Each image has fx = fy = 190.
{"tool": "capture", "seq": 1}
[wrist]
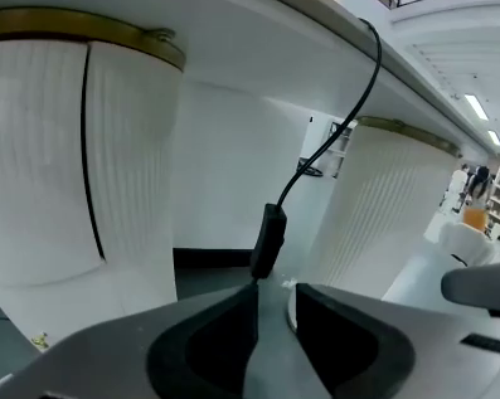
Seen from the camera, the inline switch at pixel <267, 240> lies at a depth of 134 millimetres.
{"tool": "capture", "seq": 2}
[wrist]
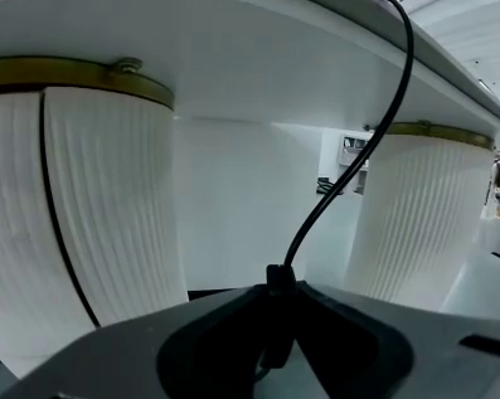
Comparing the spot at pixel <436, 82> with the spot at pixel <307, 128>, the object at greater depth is the spot at pixel <307, 128>.
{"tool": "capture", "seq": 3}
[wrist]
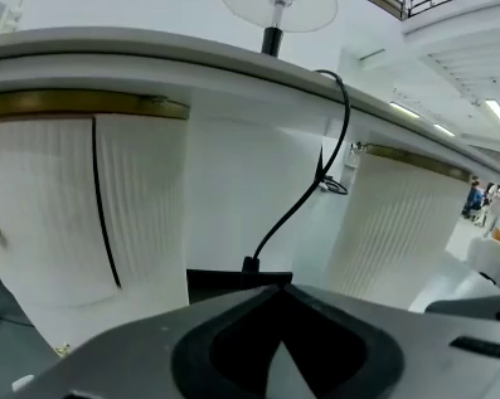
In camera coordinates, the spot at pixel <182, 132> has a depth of 300 millimetres.
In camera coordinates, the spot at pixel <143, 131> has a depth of 211 millimetres.
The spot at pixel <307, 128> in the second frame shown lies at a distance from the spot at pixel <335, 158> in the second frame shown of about 3322 millimetres.
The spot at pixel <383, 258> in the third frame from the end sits 385 millimetres from the camera.
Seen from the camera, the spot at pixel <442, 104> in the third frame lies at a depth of 2843 millimetres.
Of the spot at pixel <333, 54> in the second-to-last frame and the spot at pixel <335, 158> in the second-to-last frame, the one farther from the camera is the spot at pixel <335, 158> in the second-to-last frame.
